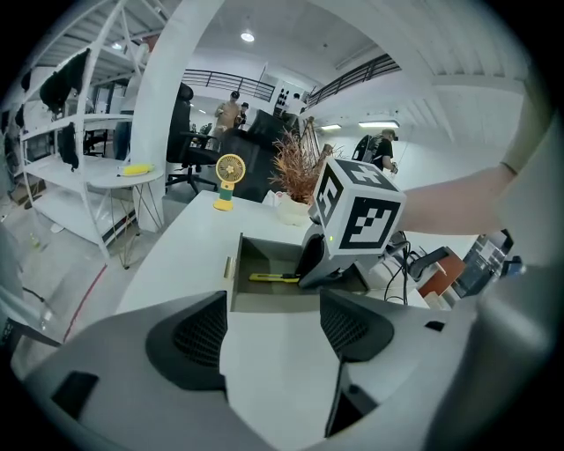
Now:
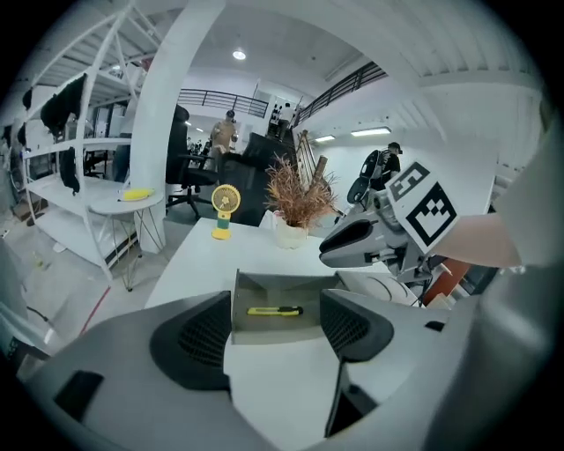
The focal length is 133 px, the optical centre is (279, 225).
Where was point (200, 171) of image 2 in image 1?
[202, 150]
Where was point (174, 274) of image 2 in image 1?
[172, 239]
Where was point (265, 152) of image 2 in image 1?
[271, 131]
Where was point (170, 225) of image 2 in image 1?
[169, 204]
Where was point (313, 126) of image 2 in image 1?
[320, 113]
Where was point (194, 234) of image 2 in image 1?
[194, 205]
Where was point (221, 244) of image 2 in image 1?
[223, 215]
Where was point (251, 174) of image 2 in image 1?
[255, 153]
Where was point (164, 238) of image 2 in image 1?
[163, 216]
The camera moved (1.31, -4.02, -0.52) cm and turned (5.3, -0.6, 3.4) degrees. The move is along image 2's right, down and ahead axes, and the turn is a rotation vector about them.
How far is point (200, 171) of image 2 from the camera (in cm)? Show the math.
Match in image 1: (202, 150)
Lens distortion: too large to triangulate
Depth ~ 124.1 cm
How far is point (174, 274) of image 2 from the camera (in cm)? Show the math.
Match in image 1: (172, 239)
Lens distortion: too large to triangulate
Depth ~ 21.8 cm
